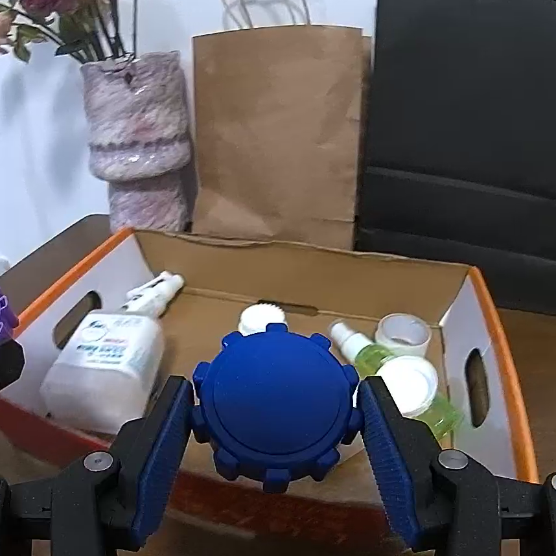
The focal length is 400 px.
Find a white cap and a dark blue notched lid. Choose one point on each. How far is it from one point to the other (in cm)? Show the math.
White cap: at (268, 310), depth ≈ 34.2 cm
Dark blue notched lid: at (275, 412), depth ≈ 10.7 cm
Gap across the image ≈ 1.3 cm
Depth gap = 34.2 - 10.7 = 23.5 cm
Straight-line distance = sqrt(gap across the image^2 + depth gap^2) = sqrt(1.3^2 + 23.5^2) = 23.5 cm
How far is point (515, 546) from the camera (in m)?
0.164
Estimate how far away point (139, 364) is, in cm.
23.2
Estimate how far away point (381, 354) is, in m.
0.274
